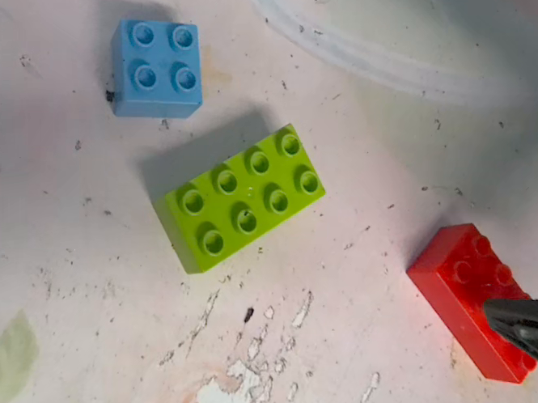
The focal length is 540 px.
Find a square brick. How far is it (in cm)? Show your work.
Position in the image: (157, 66)
Edges: (117, 67), (201, 70)
Apparent size = √((201 - 117)² + (70 - 67)²) = 84 px
True size ≈ 3.3 cm
Distance from the camera = focal length · true size / apparent size = 540 · 3.3 / 84 = 21.2 cm
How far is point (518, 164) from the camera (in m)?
0.29
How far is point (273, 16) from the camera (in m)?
0.26
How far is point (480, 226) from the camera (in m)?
0.28
